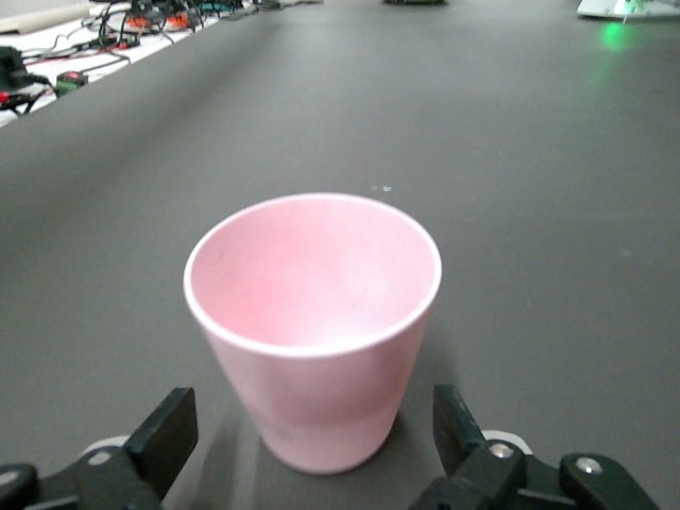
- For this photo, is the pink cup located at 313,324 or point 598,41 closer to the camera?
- The pink cup located at 313,324.
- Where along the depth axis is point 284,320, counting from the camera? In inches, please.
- 6.9 in.
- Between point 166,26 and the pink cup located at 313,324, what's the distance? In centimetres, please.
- 117.8 cm.
